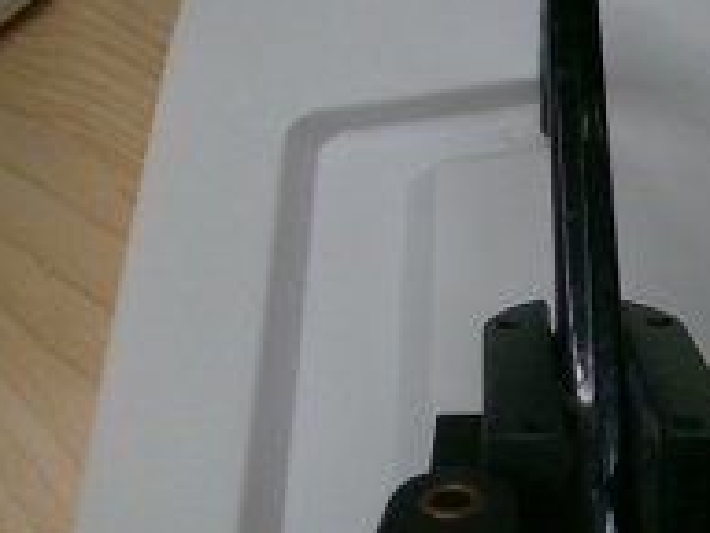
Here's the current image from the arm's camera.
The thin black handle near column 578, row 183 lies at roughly 0.09 metres from the camera.
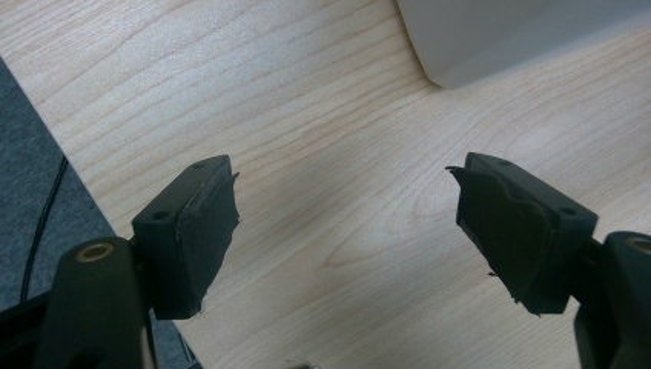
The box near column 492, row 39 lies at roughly 0.10 metres from the camera.
